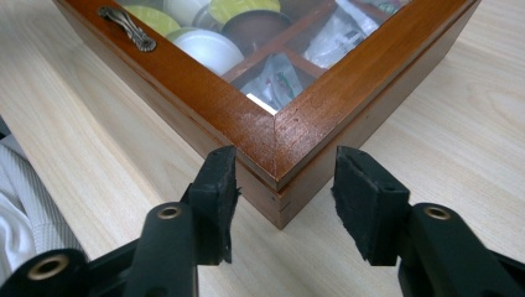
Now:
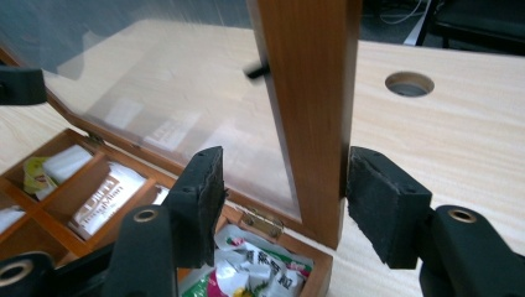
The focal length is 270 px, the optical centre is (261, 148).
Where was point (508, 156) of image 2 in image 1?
out of view
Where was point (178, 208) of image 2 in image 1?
on the gripper
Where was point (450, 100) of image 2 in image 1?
out of view
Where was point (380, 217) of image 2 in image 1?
on the gripper
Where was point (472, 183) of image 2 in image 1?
out of view
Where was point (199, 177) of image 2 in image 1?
on the gripper
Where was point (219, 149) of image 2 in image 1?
on the gripper
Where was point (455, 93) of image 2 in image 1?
out of view
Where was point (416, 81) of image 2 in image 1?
out of view
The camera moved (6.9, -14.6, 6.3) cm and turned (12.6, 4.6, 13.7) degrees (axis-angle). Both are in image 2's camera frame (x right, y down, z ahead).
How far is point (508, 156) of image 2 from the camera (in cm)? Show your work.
Match in image 1: out of view, so can't triangulate
Depth by eye ≈ 22.0 cm
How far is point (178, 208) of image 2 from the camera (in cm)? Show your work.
Match in image 1: it moves with the camera, so can't triangulate
Depth by eye ≈ 7.0 cm
